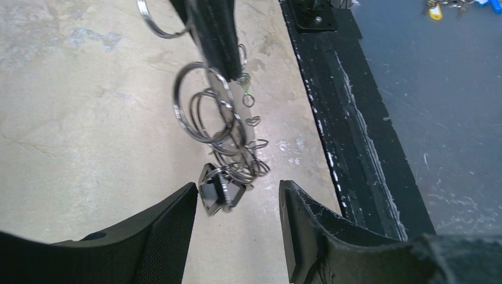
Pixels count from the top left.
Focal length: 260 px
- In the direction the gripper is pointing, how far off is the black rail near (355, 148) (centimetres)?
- About 13.6 cm.
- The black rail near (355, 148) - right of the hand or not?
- Yes.
